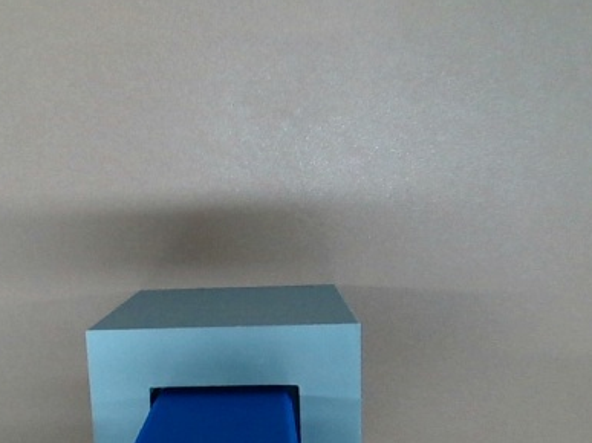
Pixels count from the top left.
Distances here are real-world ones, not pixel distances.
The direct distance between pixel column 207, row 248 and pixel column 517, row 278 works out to 14.1 cm.
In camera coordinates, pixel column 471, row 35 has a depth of 26.6 cm.
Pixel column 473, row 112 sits 26.8 cm from the camera.
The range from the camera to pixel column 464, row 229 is 27.1 cm.
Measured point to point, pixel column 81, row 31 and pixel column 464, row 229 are 19.0 cm apart.
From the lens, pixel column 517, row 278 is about 27.3 cm away.
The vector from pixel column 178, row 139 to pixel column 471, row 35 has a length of 13.4 cm.
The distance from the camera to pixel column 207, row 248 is 26.6 cm.
